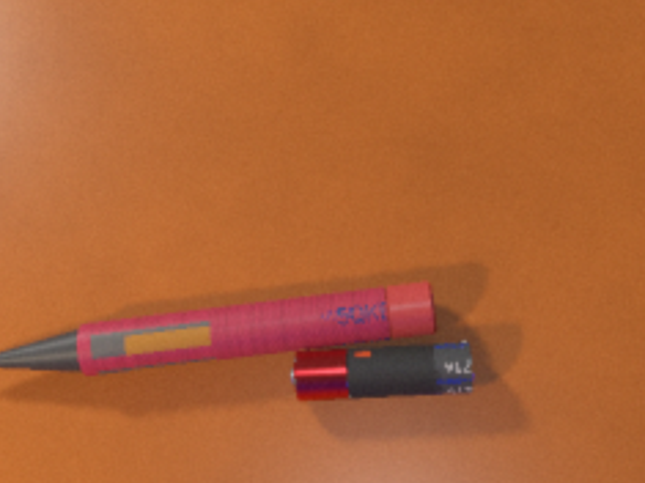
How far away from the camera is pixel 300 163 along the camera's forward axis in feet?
1.092

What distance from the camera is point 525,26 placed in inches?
13.44

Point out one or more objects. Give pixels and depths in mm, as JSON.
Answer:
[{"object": "battery", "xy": [382, 371], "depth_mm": 290}, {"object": "marker", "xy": [229, 333], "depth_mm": 299}]

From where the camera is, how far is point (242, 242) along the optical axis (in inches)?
12.79

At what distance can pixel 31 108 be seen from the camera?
352mm

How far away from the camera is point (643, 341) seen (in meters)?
0.299

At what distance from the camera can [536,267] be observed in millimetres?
310

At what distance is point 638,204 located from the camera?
314 millimetres
